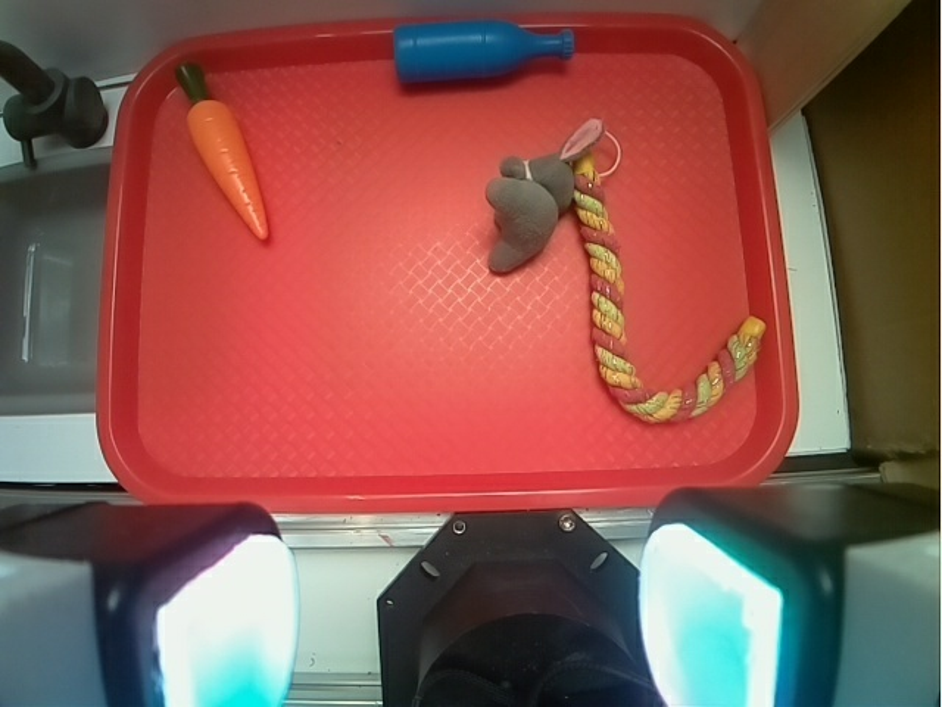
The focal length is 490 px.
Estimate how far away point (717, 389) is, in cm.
27.4
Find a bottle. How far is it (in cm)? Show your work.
Pixel: (474, 49)
Edges: (393, 55), (574, 42)
Size in the image = √((574 - 393)² + (55 - 42)²) = 181 px
Physical size ≈ 11.1 cm
Distance from the camera = focal length · physical size / size in the image = 490 · 11.1 / 181 = 30.0 cm
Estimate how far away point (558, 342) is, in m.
0.29
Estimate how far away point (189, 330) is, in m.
0.30
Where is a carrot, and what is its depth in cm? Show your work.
Pixel: (225, 156)
Edges: (203, 160), (244, 143)
Size in the image = √((244 - 203)² + (160 - 143)²) = 44 px
Physical size ≈ 2.7 cm
Distance from the camera = focal length · physical size / size in the image = 490 · 2.7 / 44 = 30.1 cm
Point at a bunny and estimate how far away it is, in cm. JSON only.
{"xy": [526, 211], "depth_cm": 25.3}
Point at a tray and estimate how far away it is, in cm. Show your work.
Pixel: (370, 427)
Edges: (105, 275), (782, 254)
Size in the image = √((782 - 105)² + (275 - 254)²) = 677 px
Physical size ≈ 40.8 cm
Distance from the camera = focal length · physical size / size in the image = 490 · 40.8 / 677 = 29.5 cm
